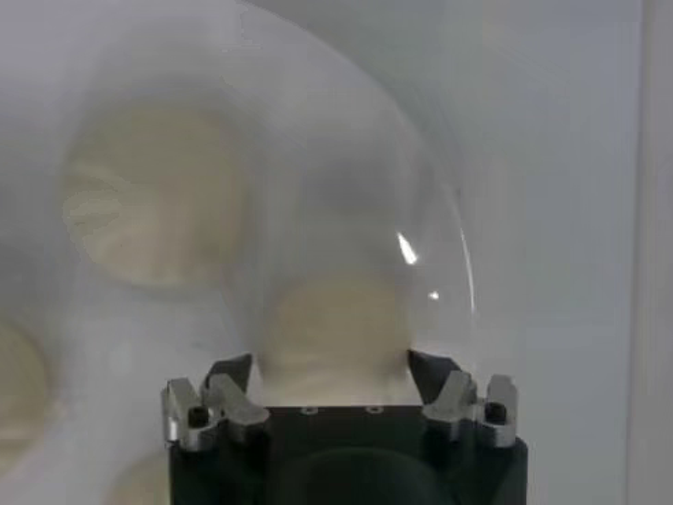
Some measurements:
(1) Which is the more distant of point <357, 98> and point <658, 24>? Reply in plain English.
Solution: It's point <658, 24>.
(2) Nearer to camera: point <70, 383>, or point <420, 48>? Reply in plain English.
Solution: Point <70, 383> is closer to the camera.
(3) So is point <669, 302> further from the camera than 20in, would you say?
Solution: No
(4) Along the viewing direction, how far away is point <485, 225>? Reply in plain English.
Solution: Maybe 10.9in.
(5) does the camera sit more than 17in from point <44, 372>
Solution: No
